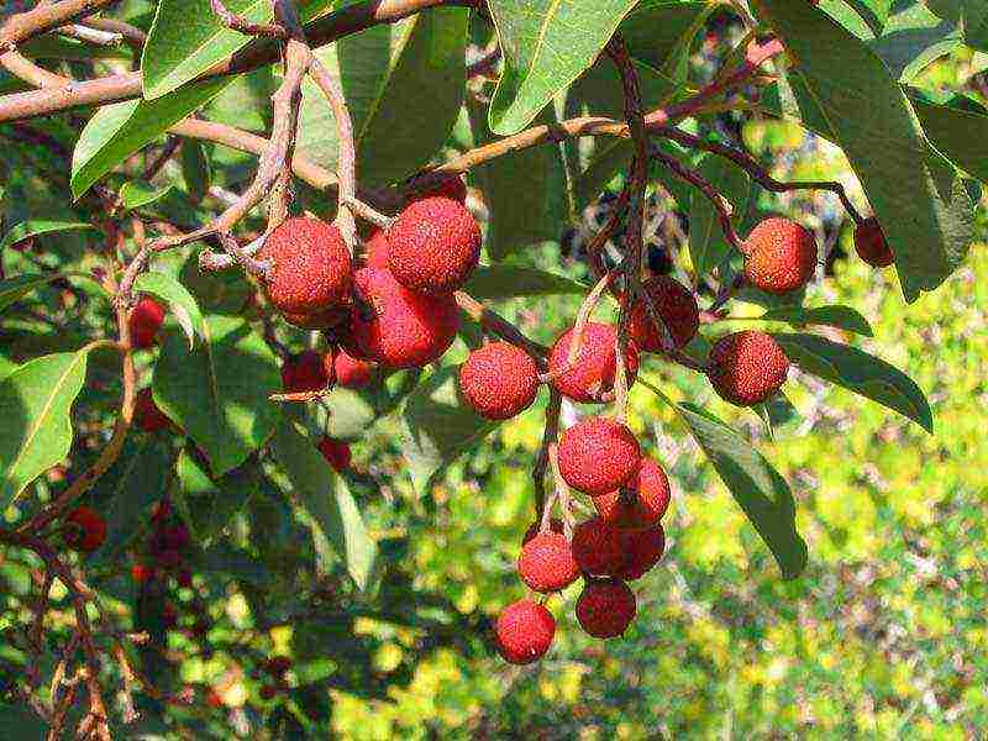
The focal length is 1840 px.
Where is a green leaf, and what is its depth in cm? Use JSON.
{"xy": [750, 484], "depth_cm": 45.9}
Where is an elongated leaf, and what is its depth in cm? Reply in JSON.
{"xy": [325, 500], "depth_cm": 55.0}
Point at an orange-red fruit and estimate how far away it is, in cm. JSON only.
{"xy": [401, 321], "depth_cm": 36.0}
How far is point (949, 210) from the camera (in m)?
0.36
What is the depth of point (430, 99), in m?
0.45
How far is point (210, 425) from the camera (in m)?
0.49
